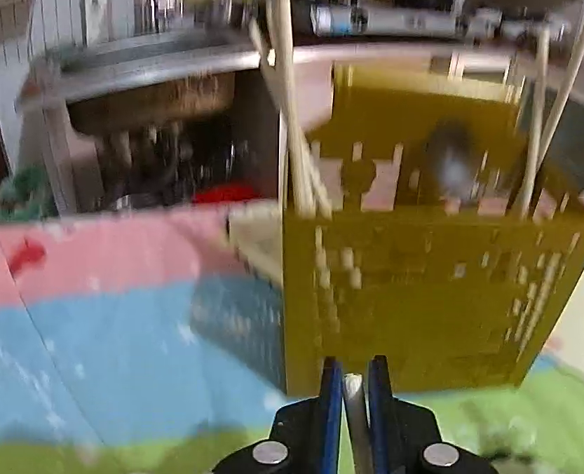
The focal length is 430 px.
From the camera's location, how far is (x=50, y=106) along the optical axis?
75.8 centimetres

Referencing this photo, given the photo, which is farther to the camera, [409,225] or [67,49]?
[67,49]

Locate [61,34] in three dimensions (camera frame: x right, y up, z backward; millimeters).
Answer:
(-755, 644, -1135)

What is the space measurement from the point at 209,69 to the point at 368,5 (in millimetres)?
576

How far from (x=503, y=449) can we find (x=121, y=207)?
1206mm

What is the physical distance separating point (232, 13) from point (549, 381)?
1.341 metres

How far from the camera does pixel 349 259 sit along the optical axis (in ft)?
0.580

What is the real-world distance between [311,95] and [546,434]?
3.308 feet

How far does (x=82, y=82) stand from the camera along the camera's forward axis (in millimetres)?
794

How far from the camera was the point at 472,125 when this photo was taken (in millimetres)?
216

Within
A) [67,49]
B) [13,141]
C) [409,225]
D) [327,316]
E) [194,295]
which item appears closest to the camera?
[409,225]

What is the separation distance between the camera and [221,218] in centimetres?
36.1

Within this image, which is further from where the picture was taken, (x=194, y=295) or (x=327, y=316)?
(x=194, y=295)

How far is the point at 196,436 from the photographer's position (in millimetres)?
213

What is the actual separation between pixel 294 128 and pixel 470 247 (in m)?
0.100

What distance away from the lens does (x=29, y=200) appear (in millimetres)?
1183

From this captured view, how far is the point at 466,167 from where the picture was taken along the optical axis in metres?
0.217

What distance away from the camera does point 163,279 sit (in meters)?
0.304

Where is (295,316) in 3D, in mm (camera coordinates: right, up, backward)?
(1, -36, -198)

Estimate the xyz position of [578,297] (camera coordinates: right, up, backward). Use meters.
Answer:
(0.226, -0.046, -0.288)

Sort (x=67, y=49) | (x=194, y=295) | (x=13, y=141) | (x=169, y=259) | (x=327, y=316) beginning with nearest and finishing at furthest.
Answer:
1. (x=327, y=316)
2. (x=194, y=295)
3. (x=169, y=259)
4. (x=67, y=49)
5. (x=13, y=141)

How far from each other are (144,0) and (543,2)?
170.3 cm
